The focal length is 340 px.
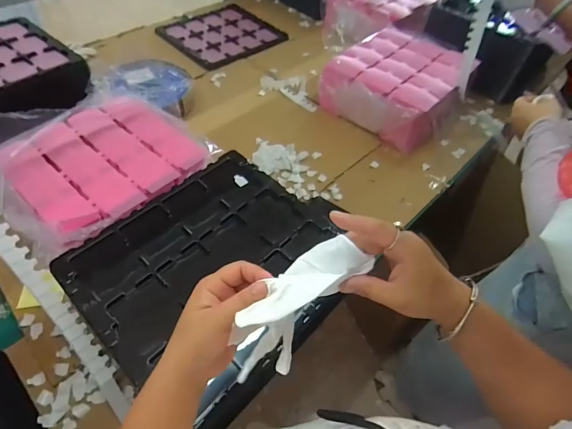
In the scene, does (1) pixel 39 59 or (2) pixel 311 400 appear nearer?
(1) pixel 39 59

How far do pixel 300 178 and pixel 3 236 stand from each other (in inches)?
22.94

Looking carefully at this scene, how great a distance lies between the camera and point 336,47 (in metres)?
1.431

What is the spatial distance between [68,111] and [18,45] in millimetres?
444

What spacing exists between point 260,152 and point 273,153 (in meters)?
0.035

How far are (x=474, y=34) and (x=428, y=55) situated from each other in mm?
185

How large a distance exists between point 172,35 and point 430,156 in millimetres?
1087

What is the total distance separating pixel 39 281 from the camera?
499 mm

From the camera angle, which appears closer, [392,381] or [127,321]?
[127,321]

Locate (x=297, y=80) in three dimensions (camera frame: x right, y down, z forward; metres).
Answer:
(0.038, -0.453, 1.161)

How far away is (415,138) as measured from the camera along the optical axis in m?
0.925

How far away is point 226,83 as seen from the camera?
114.6 centimetres

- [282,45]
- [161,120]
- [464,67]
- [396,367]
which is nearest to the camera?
[161,120]

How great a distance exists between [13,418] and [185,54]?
1172mm

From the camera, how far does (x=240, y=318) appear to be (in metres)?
0.283

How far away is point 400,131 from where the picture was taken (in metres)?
0.932

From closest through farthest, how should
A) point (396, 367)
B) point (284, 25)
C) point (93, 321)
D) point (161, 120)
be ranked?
point (93, 321)
point (161, 120)
point (396, 367)
point (284, 25)

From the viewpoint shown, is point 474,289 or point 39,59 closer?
point 474,289

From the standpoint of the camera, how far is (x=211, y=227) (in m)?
0.585

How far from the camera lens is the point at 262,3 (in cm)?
167.7

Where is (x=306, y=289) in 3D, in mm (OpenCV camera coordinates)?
(18, 63, 289)

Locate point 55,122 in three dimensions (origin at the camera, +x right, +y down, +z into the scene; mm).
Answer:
(-515, -205, 765)

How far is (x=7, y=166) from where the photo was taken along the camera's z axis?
68.1 centimetres
